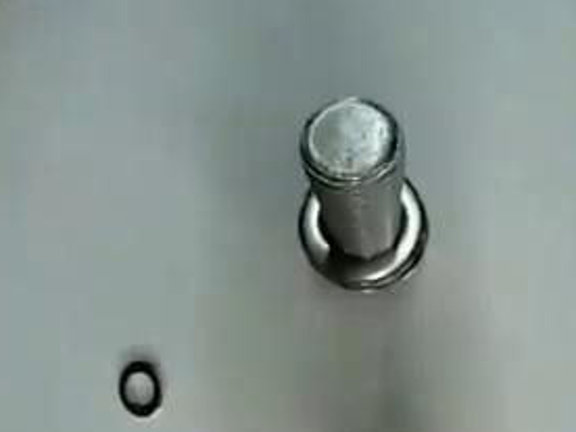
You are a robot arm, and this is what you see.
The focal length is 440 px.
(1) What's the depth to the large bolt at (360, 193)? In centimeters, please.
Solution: 7.9 cm.
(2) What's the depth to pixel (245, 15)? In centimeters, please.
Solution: 18.5 cm.
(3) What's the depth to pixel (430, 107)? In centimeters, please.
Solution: 15.1 cm.
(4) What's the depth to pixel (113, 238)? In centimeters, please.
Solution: 16.1 cm.
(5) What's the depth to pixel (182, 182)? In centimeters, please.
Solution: 16.2 cm.
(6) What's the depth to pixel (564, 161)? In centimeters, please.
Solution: 13.4 cm.
